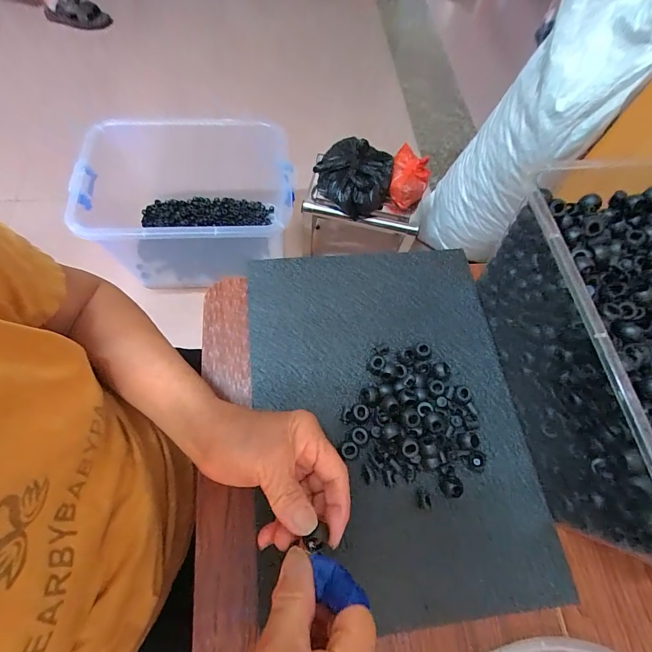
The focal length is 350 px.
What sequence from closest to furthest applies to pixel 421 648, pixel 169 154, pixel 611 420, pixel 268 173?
pixel 611 420 < pixel 421 648 < pixel 268 173 < pixel 169 154

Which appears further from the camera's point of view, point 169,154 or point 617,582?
point 169,154

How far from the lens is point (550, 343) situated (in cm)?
27.8

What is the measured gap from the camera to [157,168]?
1234 mm

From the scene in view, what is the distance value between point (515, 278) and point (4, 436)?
394 millimetres

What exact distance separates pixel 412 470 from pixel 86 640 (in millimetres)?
271

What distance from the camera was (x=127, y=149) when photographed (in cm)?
120.3

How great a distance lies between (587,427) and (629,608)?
17.3 cm

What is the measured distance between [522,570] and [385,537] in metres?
0.112

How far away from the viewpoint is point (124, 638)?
27.0 centimetres

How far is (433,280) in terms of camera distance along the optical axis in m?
0.386

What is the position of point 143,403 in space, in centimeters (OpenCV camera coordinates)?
(-14.7, 6.2, 27.7)

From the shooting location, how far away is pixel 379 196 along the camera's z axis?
0.827m

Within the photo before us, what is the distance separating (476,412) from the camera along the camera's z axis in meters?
0.324

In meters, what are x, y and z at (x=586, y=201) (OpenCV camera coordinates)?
(0.230, -0.109, 0.304)

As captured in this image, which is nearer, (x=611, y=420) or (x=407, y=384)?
(x=611, y=420)

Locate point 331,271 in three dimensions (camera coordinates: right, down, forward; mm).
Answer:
(6, -60, 378)

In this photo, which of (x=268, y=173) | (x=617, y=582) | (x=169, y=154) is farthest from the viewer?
(x=169, y=154)

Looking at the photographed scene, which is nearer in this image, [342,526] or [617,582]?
[342,526]

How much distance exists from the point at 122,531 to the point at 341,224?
0.947m

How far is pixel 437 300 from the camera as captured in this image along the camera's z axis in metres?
0.378

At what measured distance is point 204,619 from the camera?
26.2 centimetres

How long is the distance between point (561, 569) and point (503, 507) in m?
0.057
